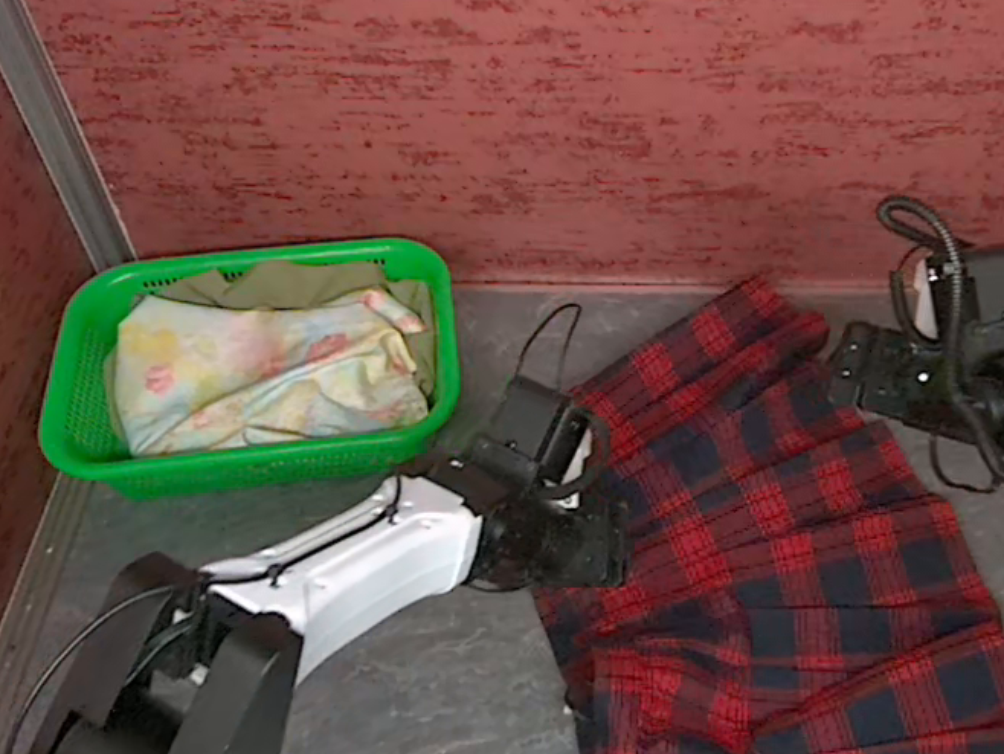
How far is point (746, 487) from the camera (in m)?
1.017
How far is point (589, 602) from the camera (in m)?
0.981
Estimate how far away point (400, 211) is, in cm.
118.6
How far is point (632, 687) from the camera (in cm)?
85.7
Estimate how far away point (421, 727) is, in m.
0.914
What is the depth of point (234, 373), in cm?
108.6
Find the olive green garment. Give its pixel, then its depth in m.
(264, 286), 1.132 m
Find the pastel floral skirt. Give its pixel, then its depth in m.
(313, 362), 1.068 m
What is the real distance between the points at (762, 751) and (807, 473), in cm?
28.0
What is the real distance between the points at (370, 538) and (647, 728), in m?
0.352
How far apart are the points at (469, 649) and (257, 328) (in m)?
0.401
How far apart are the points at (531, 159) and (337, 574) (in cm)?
66.4
